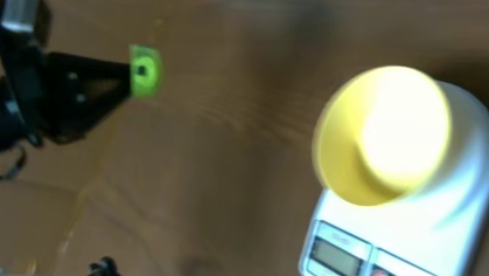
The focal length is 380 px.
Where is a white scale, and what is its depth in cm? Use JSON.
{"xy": [389, 252], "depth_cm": 33.2}
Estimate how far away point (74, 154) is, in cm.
88.3
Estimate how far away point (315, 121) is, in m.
0.473
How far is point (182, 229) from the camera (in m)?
0.589
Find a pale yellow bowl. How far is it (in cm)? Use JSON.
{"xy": [381, 140], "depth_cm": 34.8}
